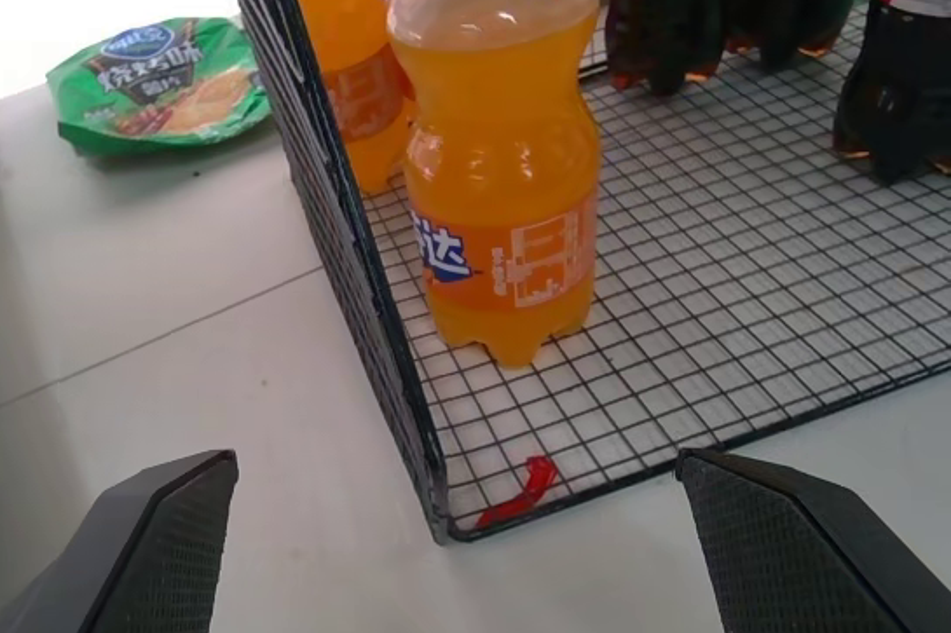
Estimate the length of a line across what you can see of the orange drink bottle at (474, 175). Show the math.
Real size ~ 5.9 cm
Opposite edges: (405, 176), (599, 174)
Size in the image = sqrt((599 - 405)**2 + (176 - 174)**2) = 194 px
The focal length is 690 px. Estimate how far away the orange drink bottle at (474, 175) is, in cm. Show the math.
Depth = focal length * real size / size in the image = 690 * 5.9 / 194 = 21.0 cm
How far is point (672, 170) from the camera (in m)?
0.325
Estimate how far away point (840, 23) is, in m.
0.343
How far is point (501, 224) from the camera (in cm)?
21.0
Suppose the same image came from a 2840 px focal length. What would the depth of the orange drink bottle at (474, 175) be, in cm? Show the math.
Depth = focal length * real size / size in the image = 2840 * 5.9 / 194 = 86.4 cm
